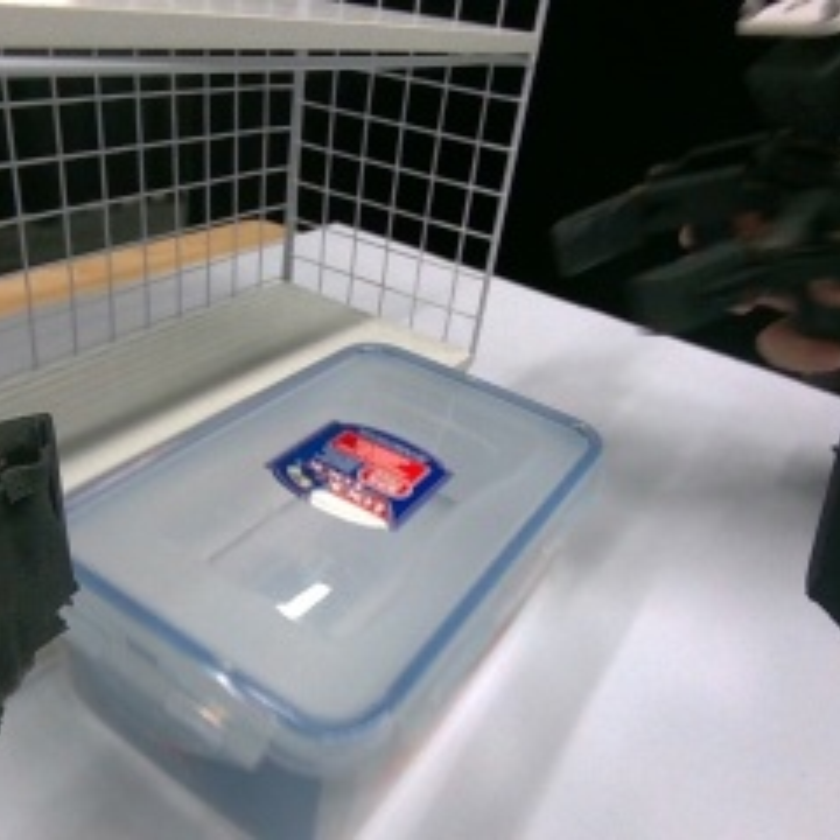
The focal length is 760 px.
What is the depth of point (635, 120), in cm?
72.8
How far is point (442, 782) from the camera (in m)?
0.240
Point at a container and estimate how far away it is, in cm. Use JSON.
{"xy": [309, 558], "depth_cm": 22.2}
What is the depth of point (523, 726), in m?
0.262
